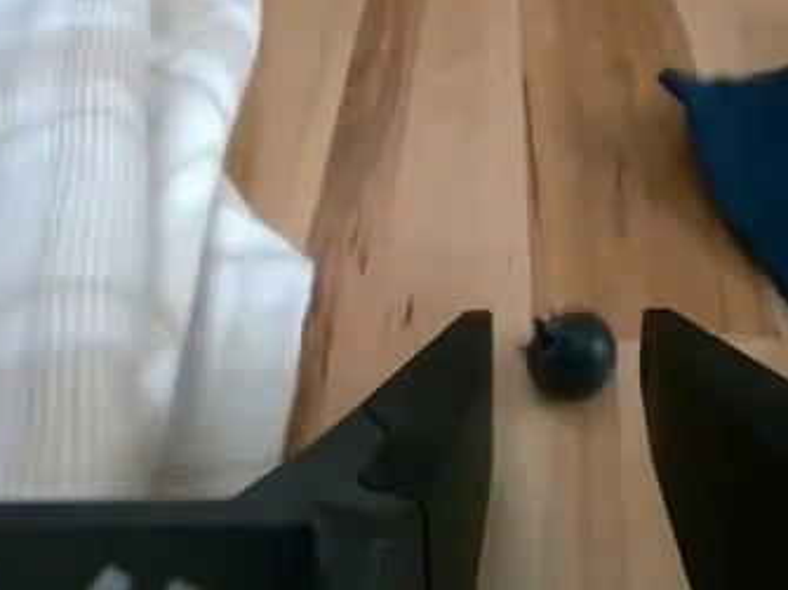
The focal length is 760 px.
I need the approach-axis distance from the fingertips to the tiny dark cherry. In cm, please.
~0.9 centimeters
